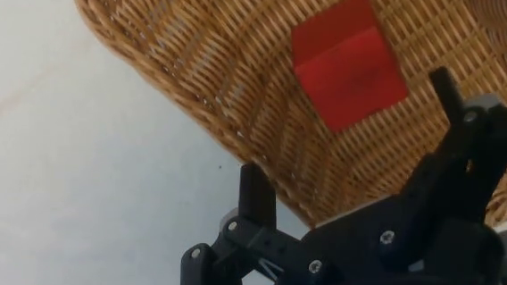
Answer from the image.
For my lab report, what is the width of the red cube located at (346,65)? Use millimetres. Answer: 49 mm
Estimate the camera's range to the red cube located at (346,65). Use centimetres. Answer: 29.1 cm
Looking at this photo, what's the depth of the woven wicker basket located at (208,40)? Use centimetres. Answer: 32.9 cm
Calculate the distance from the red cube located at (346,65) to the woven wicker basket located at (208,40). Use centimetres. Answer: 9.1 cm
